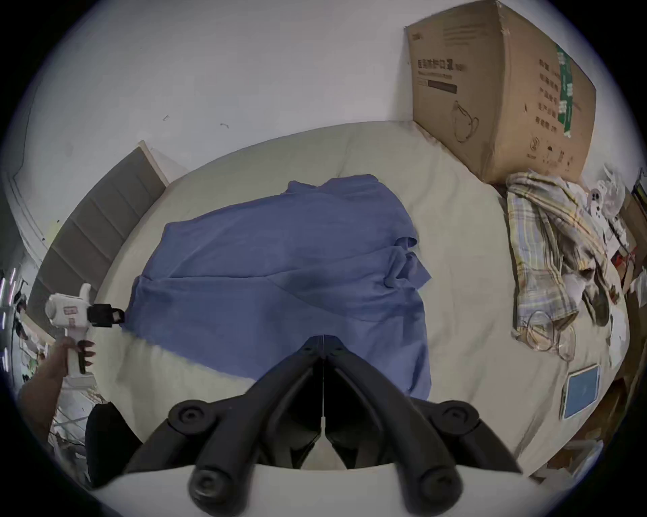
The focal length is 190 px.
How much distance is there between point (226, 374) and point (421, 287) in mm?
289

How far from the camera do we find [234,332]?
0.783 feet

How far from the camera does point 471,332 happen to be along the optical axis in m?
0.178

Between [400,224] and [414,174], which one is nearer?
[400,224]

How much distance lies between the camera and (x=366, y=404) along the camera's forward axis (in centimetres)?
5.2

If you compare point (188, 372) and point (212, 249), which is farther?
point (212, 249)

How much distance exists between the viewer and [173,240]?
0.414 metres

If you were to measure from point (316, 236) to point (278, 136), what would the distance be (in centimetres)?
79.4

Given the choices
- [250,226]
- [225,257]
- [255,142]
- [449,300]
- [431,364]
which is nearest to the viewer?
[431,364]

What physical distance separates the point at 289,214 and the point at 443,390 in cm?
37.0

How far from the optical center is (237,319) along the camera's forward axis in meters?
0.251

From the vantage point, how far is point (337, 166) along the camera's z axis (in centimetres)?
46.7

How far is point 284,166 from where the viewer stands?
0.538 metres

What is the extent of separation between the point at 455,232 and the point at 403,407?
311 millimetres

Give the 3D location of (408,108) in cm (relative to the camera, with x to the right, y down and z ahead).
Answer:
(40.7, -71.5, 66.7)

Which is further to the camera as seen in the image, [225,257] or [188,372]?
[225,257]

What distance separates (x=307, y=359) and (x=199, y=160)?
4.070 ft

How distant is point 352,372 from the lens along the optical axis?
0.068 m

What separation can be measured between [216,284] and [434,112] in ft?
2.767

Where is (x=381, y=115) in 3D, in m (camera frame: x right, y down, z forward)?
(0.275, -0.679, 0.712)

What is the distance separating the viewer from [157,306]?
29.2 cm

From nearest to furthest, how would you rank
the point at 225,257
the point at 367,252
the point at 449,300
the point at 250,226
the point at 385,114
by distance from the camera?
the point at 449,300 < the point at 367,252 < the point at 225,257 < the point at 250,226 < the point at 385,114

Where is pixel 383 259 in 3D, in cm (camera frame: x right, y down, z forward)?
(8.0, 0.1, 24.7)
